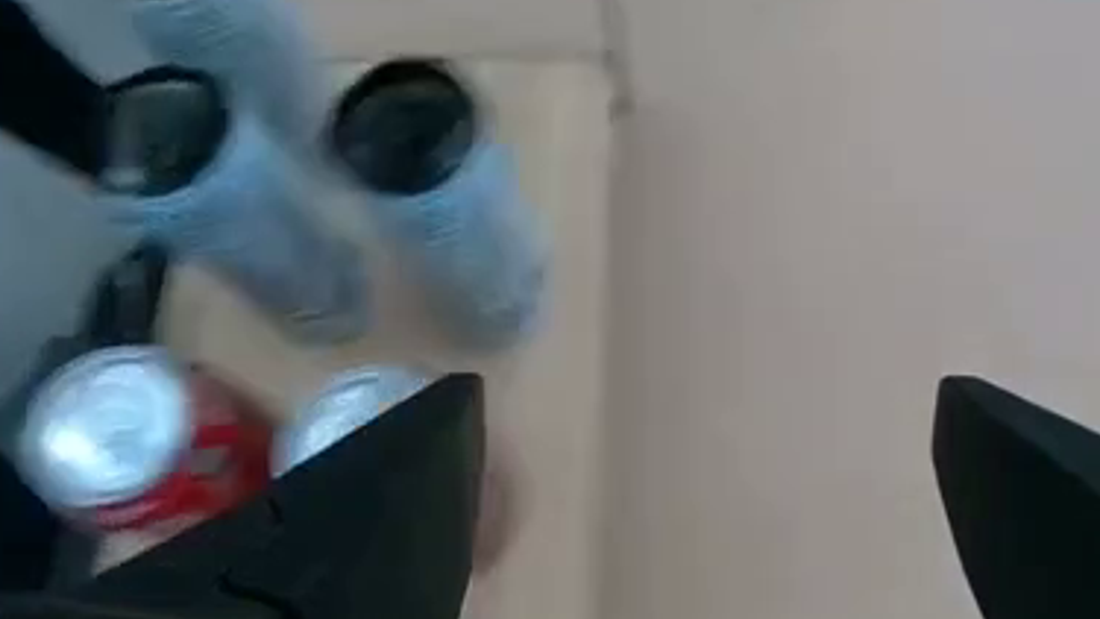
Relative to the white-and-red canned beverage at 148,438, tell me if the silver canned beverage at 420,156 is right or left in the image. Right
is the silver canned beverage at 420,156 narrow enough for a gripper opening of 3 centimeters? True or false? False
